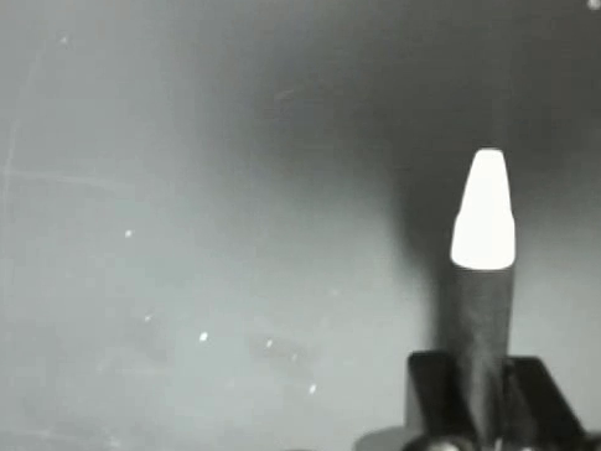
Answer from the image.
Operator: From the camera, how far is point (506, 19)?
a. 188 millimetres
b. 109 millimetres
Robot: a. 188 millimetres
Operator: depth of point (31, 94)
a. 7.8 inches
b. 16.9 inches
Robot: a. 7.8 inches
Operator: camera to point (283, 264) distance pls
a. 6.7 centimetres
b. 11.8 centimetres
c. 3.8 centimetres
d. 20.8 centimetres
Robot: d. 20.8 centimetres
